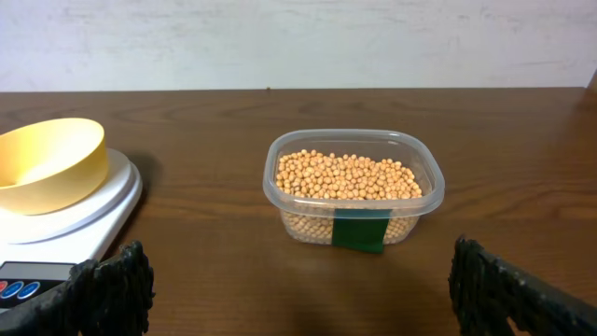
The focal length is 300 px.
The bowl at x=52, y=150 doesn't move. Which way, right or left, does the dark green label need to travel in the image to reach it?
Answer:
left
To get to the scale at x=50, y=241 in this view, which way must the dark green label slide, left or right?
Answer:
left
The dark green label won't move. To reach it, does the bowl at x=52, y=150 go up or down in the image?
Answer:
down
If we drive the gripper forward 30 cm, do the fingertips go past the point where they'd be even with the bowl at x=52, y=150?
Answer:
yes
